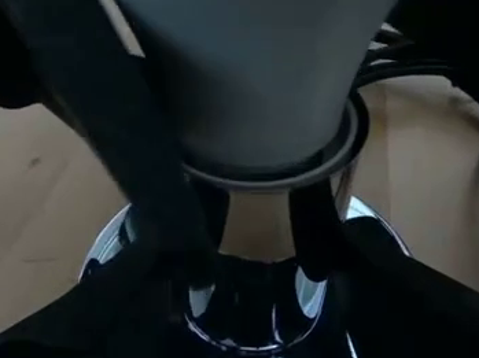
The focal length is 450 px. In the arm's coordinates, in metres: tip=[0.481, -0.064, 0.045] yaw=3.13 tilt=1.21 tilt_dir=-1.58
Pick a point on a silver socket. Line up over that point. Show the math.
Silver socket: at (239, 316)
Going straight down, the gripper lands at: (242, 321)
Gap right in the picture ≈ -0.003 m
Gap up in the picture ≈ -0.016 m
Picture right, in the arm's axes = (cos(yaw), sin(yaw)) = (cos(3.13), sin(3.13)) = (-1.000, 0.012)
Picture up, in the arm's axes = (-sin(yaw), cos(yaw)) = (-0.012, -1.000)
Move = gap right × picture right + gap up × picture up = -0.003 × (-1.000, 0.012) + (-0.016) × (-0.012, -1.000) = (0.003, 0.016) m
Goal = tip + move = (0.481, -0.064) + (0.003, 0.016) = (0.484, -0.048) m
Length of the move = √(0.003² + 0.016²) = 0.016 m
Lined up already (within 0.02 m)? 0.016 < 0.02, so yes
